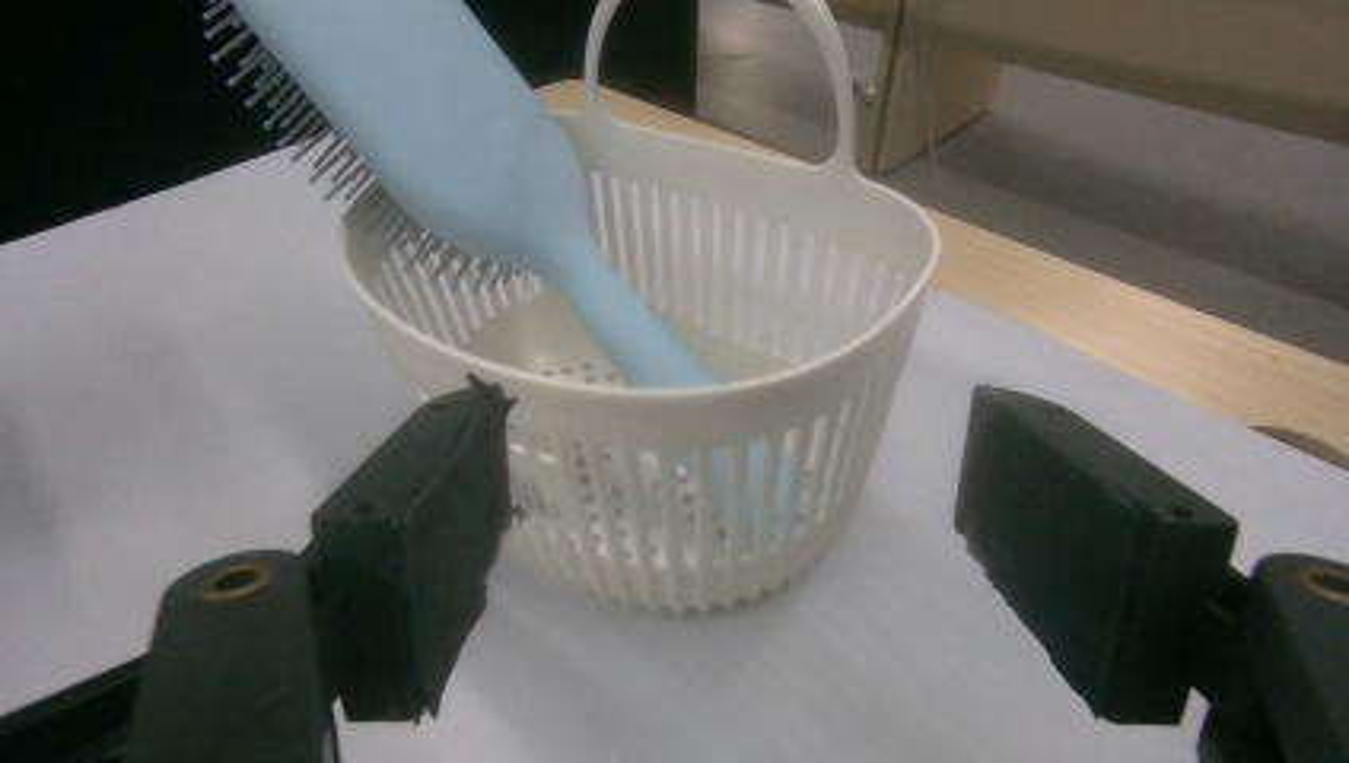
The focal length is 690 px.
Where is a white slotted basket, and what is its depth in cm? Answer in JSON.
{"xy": [685, 484], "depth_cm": 16.3}
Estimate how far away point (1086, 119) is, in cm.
201.8
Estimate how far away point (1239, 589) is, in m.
0.07
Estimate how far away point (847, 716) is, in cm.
19.0
